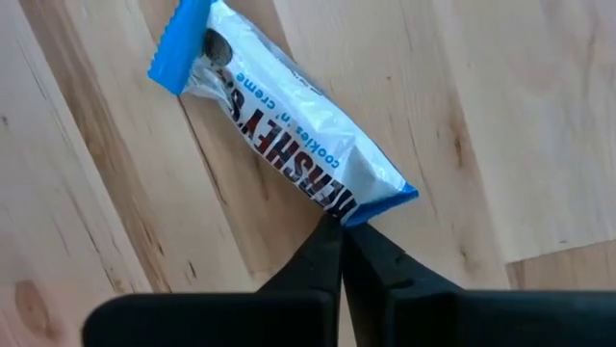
Work out how far point 540,112 is from the camera's viewpoint.
Maybe 0.070 m.
Work out how far the blue-and-white candy at 288,135 is from the camera's viewpoint.
Roughly 0.080 m from the viewpoint.
Next, the distance between point 530,203 and the blue-and-white candy at 288,135.
About 0.062 m, straight-line.
Point 540,112 is how far from point 569,287?
Roughly 0.047 m in a straight line.
What's the depth of point 530,203 in this frame?
Close to 0.076 m.
Quick one: point 66,249 or point 396,206, which is farther out from the camera?
It's point 66,249.
